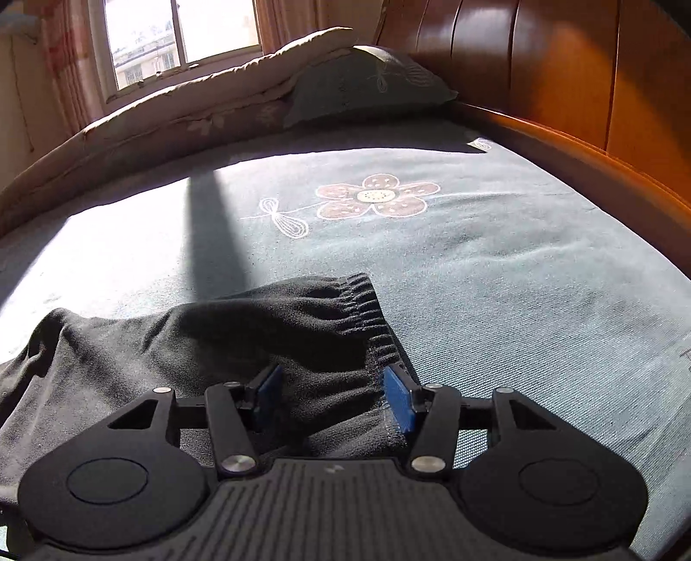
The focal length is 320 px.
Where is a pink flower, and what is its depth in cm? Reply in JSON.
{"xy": [378, 196], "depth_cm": 34.5}
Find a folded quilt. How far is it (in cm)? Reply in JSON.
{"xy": [194, 112], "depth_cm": 67.1}
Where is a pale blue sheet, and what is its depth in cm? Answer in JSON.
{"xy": [496, 281], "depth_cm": 21.0}
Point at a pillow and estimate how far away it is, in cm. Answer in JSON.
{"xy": [367, 86], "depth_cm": 58.0}
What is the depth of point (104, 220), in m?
0.458
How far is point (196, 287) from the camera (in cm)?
25.8
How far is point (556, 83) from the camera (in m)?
0.294
